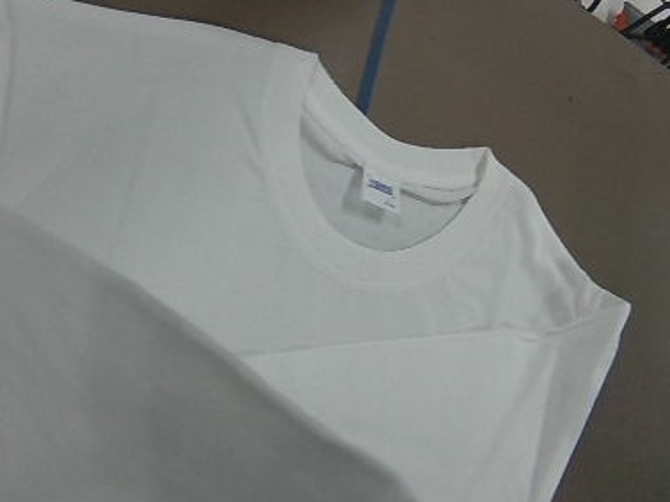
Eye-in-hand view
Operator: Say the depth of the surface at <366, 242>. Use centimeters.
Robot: 51 centimeters.
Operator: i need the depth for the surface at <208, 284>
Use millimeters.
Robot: 444 millimeters.
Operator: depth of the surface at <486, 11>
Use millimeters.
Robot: 578 millimeters.
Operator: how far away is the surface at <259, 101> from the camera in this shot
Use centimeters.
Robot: 47 centimeters.
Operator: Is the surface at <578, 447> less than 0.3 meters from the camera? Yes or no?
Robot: No.
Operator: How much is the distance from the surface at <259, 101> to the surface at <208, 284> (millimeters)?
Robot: 108 millimeters.
